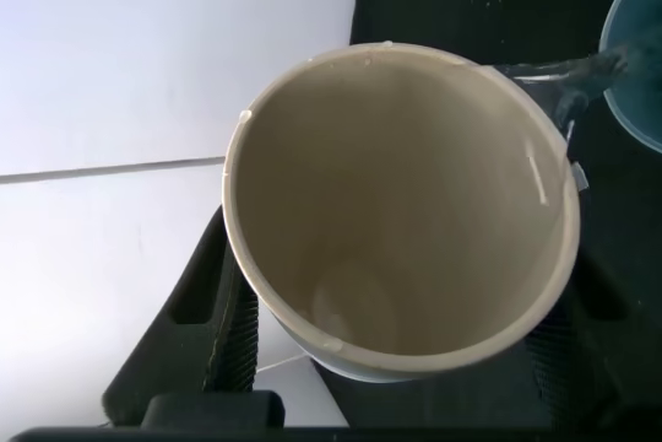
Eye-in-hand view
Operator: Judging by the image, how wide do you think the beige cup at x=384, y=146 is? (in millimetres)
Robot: My estimate is 69 millimetres.
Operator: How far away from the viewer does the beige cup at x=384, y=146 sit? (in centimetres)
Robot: I'd estimate 12.0 centimetres.
